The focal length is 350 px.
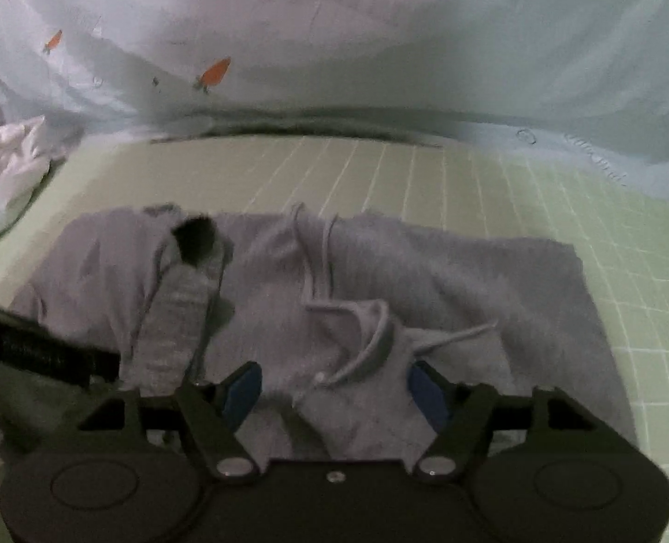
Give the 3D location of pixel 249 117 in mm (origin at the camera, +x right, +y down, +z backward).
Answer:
(-125, -229, -462)

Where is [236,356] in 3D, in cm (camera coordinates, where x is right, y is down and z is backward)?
(-5.8, 5.0, -19.3)

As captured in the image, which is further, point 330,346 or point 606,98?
point 606,98

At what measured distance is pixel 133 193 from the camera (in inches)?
14.81

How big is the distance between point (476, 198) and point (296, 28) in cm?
29.3

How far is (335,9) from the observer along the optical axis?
318 mm

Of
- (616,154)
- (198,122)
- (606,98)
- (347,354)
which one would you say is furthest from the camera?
(198,122)

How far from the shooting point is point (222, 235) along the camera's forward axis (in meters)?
0.27

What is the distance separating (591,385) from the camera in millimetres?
152

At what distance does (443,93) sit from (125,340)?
16.63 inches

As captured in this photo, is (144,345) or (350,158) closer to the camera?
(144,345)

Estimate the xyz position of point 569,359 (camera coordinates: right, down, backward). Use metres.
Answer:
(0.139, 0.051, -0.164)

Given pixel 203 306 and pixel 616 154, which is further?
pixel 616 154

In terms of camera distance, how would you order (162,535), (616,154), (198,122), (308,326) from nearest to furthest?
(162,535) → (308,326) → (616,154) → (198,122)

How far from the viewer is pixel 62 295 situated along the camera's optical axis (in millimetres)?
201

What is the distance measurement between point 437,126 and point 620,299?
1.038 feet

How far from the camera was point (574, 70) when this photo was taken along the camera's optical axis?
0.29m

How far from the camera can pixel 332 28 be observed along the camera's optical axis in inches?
13.13

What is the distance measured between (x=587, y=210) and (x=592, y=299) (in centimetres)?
17.3

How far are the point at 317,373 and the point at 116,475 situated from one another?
12.5 centimetres

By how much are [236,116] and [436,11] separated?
31.8 centimetres

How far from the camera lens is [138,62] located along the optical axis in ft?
1.32

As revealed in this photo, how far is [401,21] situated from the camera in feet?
1.02
